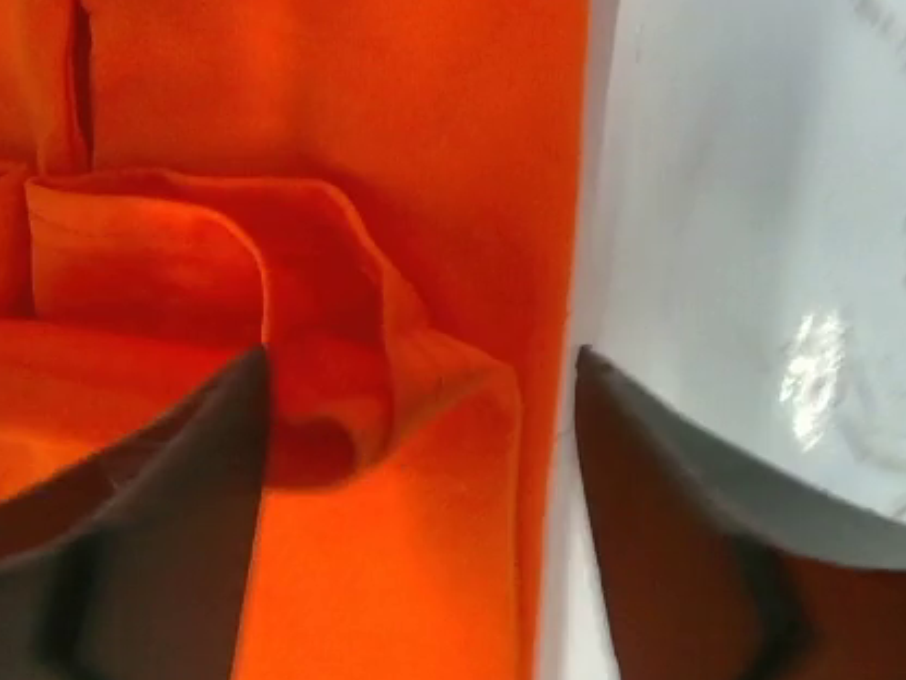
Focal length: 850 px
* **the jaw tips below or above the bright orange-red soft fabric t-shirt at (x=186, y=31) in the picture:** below
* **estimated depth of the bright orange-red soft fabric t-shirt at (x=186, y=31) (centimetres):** 19
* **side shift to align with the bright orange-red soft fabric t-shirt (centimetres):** left: 5
